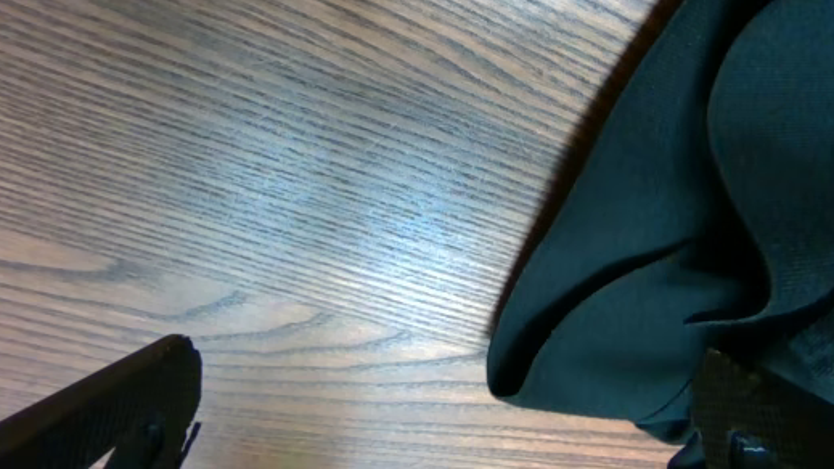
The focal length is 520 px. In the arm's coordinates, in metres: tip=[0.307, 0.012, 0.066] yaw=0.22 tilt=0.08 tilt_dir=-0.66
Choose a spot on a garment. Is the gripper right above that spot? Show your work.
Garment: pixel (754, 236)
Spot straight below the gripper: (435, 169)
Error right in the picture: about 0.098 m
Error up in the picture: about -0.018 m
Picture right, in the arm's axes = (cos(yaw), sin(yaw)) = (cos(0.22), sin(0.22)) = (0.976, 0.218)
Picture up, in the arm's axes = (-sin(yaw), cos(yaw)) = (-0.218, 0.976)
Move = error right * picture right + error up * picture up = 0.098 * (0.976, 0.218) + (-0.018) * (-0.218, 0.976) = (0.100, 0.004) m
Goal = tip + move = (0.307, 0.012) + (0.100, 0.004) = (0.407, 0.016) m
Length of the move = sqrt(0.100^2 + 0.004^2) = 0.100 m
Lined up (within 0.02 m)? 0.100 >= 0.02, so no
